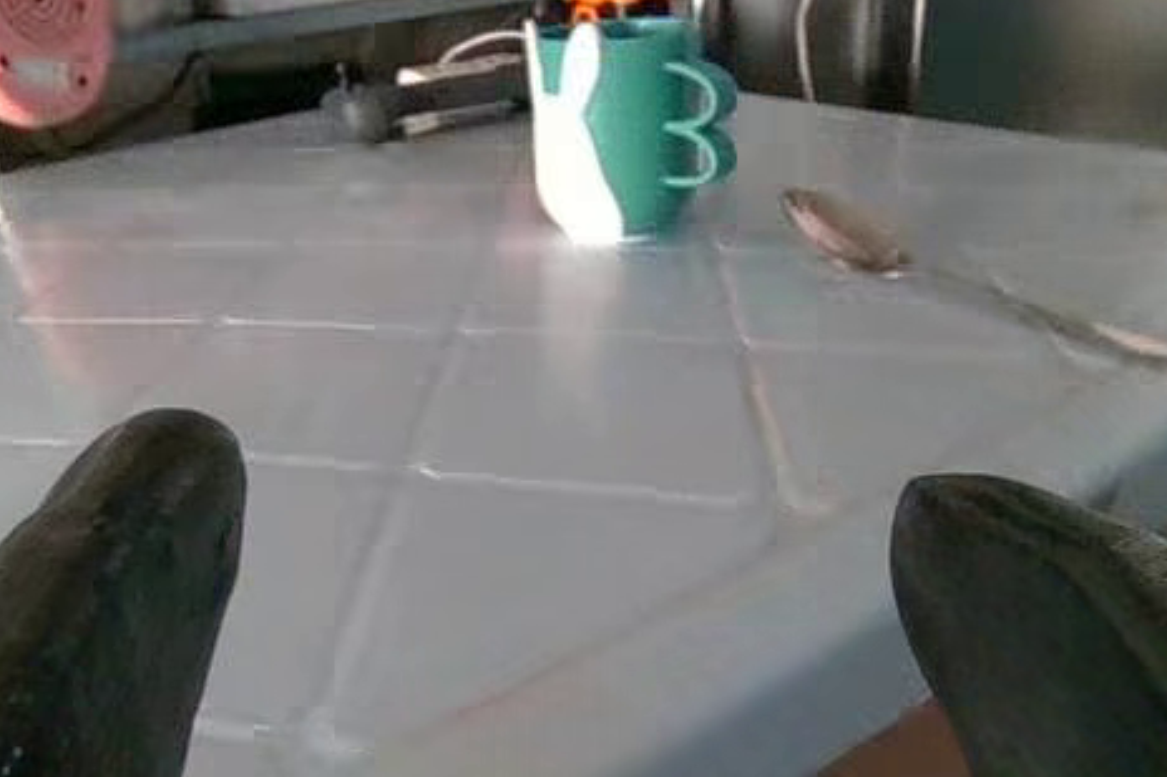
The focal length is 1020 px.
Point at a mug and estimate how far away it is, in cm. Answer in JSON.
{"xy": [627, 104], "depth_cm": 45.1}
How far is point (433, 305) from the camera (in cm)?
43.3
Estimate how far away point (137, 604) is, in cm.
7.5
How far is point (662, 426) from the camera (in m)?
0.321
